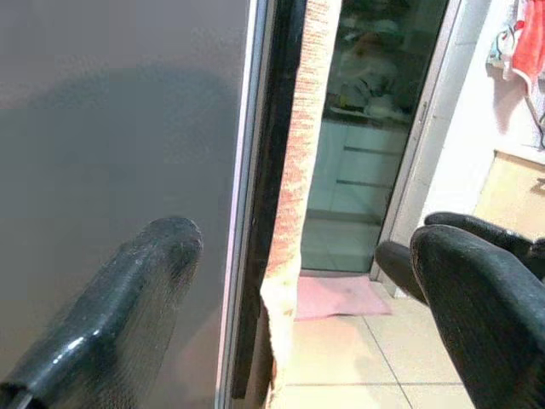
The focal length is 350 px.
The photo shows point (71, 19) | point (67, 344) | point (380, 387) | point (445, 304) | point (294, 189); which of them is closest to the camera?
point (67, 344)

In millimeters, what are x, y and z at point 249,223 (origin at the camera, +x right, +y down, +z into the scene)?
(-14, 11, 196)

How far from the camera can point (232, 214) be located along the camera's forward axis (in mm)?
192

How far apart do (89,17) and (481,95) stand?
54.31 inches

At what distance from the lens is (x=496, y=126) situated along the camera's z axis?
127.2 cm

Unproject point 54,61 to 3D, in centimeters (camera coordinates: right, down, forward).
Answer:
(-9.6, -6.2, 15.1)

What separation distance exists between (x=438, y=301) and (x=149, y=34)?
15.2 centimetres

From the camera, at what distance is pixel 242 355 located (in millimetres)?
235

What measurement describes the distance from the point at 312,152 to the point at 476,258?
0.441 ft

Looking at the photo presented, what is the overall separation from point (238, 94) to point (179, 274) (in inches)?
4.29

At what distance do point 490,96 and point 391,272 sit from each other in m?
1.285

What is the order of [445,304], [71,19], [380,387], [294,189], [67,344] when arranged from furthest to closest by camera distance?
[380,387], [294,189], [71,19], [445,304], [67,344]

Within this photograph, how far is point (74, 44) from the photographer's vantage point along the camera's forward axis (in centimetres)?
14.9

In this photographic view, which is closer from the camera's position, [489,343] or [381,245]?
[489,343]

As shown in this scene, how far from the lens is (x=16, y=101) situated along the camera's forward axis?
0.155 meters

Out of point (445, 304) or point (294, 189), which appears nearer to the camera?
point (445, 304)

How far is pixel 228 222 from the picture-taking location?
0.635ft

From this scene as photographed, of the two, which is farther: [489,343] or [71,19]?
[71,19]

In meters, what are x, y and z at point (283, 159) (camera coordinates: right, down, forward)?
(0.004, -0.024, 0.187)

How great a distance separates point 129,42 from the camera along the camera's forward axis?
0.152 meters

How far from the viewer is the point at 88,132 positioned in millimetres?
164

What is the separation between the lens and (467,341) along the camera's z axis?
0.243ft

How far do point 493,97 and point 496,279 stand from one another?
4.683 ft
